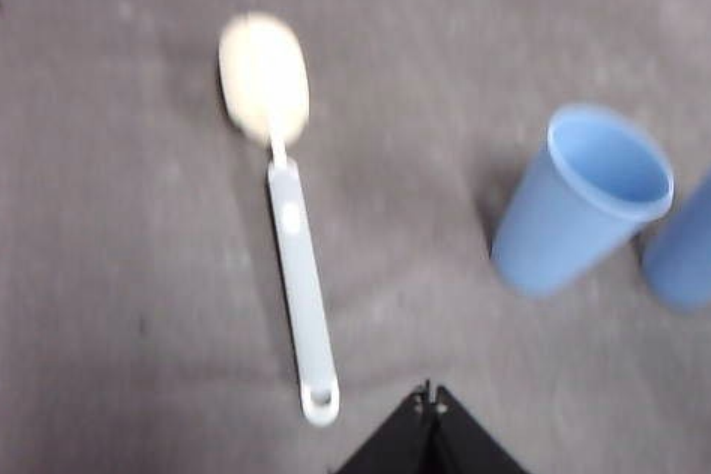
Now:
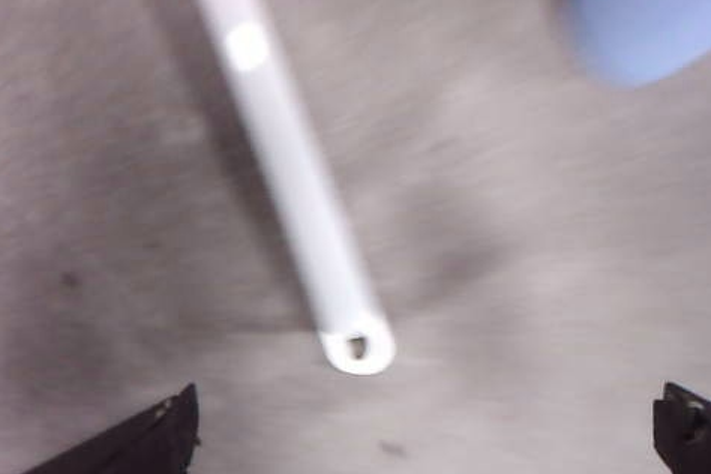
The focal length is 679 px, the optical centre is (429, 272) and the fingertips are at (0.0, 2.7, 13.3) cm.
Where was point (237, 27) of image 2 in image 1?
[288, 205]
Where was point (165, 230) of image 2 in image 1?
[212, 308]
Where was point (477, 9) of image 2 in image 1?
[437, 232]
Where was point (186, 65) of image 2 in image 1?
[247, 226]
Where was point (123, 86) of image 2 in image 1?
[207, 229]
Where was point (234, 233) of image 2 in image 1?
[256, 319]
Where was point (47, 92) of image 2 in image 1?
[160, 223]
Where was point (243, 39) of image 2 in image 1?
[290, 214]
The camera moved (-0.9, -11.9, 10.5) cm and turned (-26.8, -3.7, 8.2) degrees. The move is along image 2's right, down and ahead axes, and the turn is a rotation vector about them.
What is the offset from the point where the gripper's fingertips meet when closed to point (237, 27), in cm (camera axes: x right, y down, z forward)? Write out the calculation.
Match in image 1: (288, 205)
Lens distortion: small
Corrected for the turn = (288, 205) rotated by (26.8, 3.7, -8.2) degrees = (279, -132)
Disparity in y = -132 - 27 = -159 px
Pixels from centre = -132 - 272 = -404 px
Depth = (focal length · move down - pixels from centre · move ahead) / disparity = (679 · (-11.9) - (-404) · 10.5) / (-159) = (-8080.1 - (-4242)) / (-159) = -3838.1 / (-159) = 24.1 cm
Right of the camera = (x - centre x) · depth / focal length = (237 - 429) · 24.1 / 679 = -6.8 cm
Down from the camera = (y - centre y) · depth / focal length = (27 - 272) · 24.1 / 679 = -8.7 cm
Offset = (right, down, depth) - fingertips = (-6.8, -8.7, 24.1) - (0.0, 2.7, 13.3) = (-6.8, -11.4, 10.8) cm
If I closed now, would that point be between the fingertips? no
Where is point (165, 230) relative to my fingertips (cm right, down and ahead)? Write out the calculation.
Match in image 1: (212, 308)
Lens distortion: small
Corrected for the turn = (212, 308) rotated by (26.8, 3.7, -8.2) degrees = (229, 8)
Disparity in y = 8 - 230 = -222 px
Pixels from centre = 8 - 272 = -264 px
Depth = (focal length · move down - pixels from centre · move ahead) / disparity = (679 · (-11.9) - (-264) · 10.5) / (-222) = (-8080.1 - (-2772)) / (-222) = -5308.1 / (-222) = 23.9 cm
Right of the camera = (x - centre x) · depth / focal length = (165 - 429) · 23.9 / 679 = -9.3 cm
Down from the camera = (y - centre y) · depth / focal length = (230 - 272) · 23.9 / 679 = -1.5 cm
Offset = (right, down, depth) - fingertips = (-9.3, -1.5, 23.9) - (0.0, 2.7, 13.3) = (-9.3, -4.2, 10.6) cm
If I closed now, would that point be between the fingertips? no
